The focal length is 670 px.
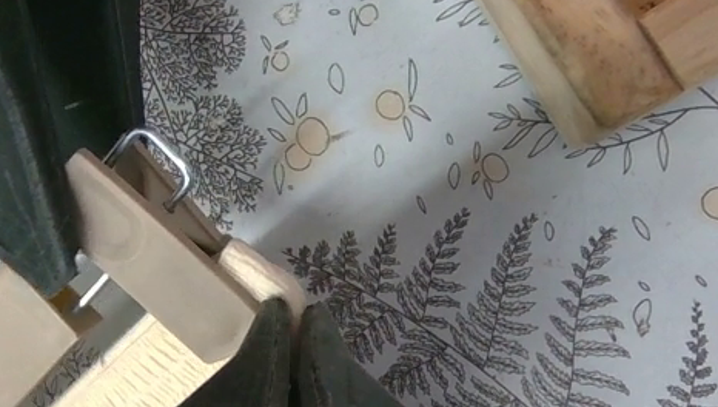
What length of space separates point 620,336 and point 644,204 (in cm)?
3.5

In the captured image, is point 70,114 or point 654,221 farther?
point 654,221

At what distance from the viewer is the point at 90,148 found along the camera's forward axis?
15.1 centimetres

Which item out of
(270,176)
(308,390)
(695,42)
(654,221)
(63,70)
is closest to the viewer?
(308,390)

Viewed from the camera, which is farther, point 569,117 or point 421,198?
point 421,198

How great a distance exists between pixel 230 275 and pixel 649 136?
0.372 ft

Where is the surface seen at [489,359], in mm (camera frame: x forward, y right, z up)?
(188, 36, -44)

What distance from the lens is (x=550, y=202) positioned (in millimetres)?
184

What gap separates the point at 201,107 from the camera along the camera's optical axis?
20.4 cm

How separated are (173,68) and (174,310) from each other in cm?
9.0

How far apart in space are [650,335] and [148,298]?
0.422 ft

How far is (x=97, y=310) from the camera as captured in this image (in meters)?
0.16

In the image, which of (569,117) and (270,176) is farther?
(270,176)

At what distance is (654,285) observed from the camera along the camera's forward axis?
179 millimetres

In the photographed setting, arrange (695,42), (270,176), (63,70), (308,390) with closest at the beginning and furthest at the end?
(308,390) < (695,42) < (63,70) < (270,176)

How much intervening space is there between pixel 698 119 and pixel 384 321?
0.319 ft

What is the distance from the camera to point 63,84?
149 mm

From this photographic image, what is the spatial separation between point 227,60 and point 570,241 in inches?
4.40

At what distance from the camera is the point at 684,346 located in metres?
0.18

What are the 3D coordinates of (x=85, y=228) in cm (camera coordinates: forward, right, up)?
(14.4, -6.1, -0.6)

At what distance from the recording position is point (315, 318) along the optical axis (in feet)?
0.42

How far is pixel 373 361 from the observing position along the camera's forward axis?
194mm

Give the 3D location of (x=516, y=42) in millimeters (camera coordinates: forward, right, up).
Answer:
(162, 37, 37)
